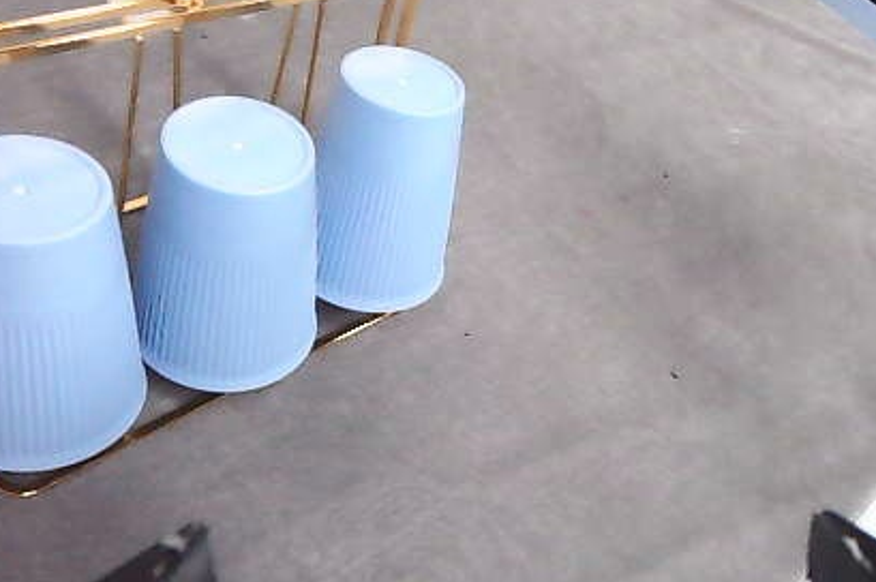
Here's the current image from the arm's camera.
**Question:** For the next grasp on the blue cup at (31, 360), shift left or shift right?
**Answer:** left

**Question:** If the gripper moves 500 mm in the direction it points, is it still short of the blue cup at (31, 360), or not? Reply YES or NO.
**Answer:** NO

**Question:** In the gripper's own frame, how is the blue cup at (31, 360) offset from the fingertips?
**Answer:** left 170 mm / down 64 mm / forward 208 mm

